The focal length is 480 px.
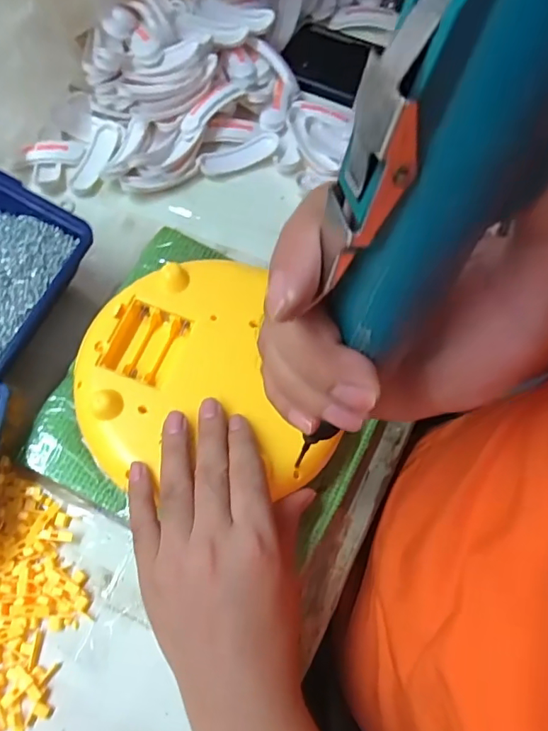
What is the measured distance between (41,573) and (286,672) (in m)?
0.172

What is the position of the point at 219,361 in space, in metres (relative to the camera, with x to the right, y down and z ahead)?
(-0.039, 0.001, 0.323)

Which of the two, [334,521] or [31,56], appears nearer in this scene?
[334,521]

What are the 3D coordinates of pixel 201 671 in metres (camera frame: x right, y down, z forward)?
(-0.036, 0.156, 0.214)

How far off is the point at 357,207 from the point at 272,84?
424mm

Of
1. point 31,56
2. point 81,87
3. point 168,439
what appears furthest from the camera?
point 81,87

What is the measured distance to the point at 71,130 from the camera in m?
0.476

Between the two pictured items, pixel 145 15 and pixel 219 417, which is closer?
pixel 219 417

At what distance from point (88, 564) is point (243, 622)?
13.5cm

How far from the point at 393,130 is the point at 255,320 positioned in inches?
8.67

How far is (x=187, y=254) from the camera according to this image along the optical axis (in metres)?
0.410

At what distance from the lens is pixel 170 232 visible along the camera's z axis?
0.419 metres

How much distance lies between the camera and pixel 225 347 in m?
0.329

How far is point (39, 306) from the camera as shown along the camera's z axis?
33.1 cm

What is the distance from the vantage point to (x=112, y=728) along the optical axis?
0.241 metres

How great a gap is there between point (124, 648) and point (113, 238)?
0.328m

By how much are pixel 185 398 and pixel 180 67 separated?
308 mm

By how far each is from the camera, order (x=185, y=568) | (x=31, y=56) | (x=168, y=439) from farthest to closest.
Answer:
(x=31, y=56)
(x=168, y=439)
(x=185, y=568)

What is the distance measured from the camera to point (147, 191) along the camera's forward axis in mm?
447

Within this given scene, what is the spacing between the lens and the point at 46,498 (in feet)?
1.000

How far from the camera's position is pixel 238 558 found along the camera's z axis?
8.93 inches

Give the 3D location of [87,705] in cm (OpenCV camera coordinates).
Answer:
(-11.6, 21.1, 24.5)

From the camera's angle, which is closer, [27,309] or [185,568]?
[185,568]
